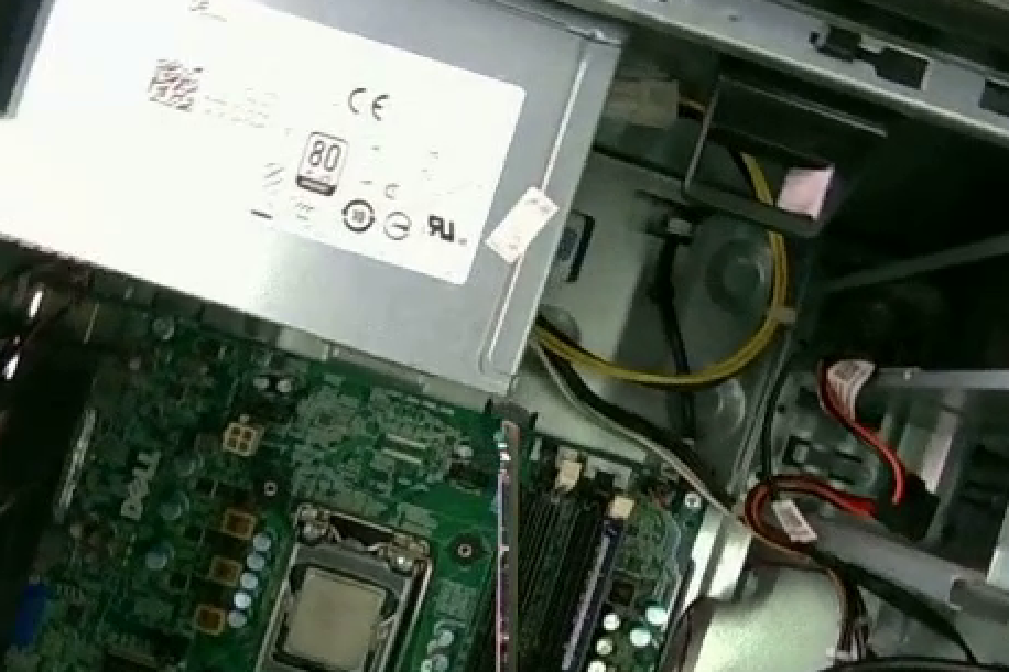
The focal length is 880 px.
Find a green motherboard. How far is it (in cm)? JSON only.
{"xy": [258, 595], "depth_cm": 32.0}
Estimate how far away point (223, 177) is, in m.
0.18
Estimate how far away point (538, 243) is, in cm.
18.0
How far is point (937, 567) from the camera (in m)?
0.20
